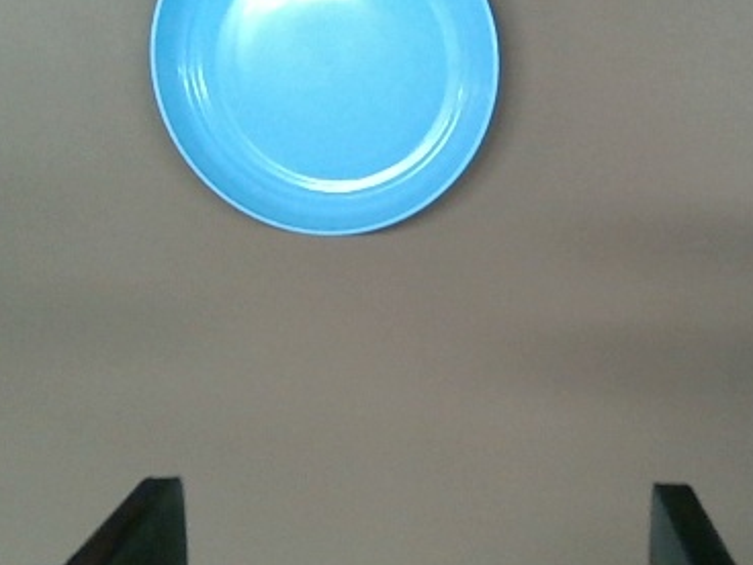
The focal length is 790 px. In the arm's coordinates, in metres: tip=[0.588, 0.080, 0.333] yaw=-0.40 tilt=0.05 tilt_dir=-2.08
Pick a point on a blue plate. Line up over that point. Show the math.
Blue plate: at (324, 58)
Going straight down, the gripper lands at: (457, 220)
Error right in the image: about -0.077 m
Error up in the image: about 0.100 m
Image right, in the arm's axes = (cos(yaw), sin(yaw)) = (cos(-0.40), sin(-0.40)) = (0.921, -0.389)
Image up, in the arm's axes = (-sin(yaw), cos(yaw)) = (0.389, 0.921)
Move = error right * image right + error up * image up = -0.077 * (0.921, -0.389) + 0.100 * (0.389, 0.921) = (-0.032, 0.122) m
Goal = tip + move = (0.588, 0.080) + (-0.032, 0.122) = (0.556, 0.202) m
Length of the move = sqrt((-0.032)^2 + 0.122^2) = 0.126 m
Lined up to begin with (within 0.02 m)? 0.126 >= 0.02, so no
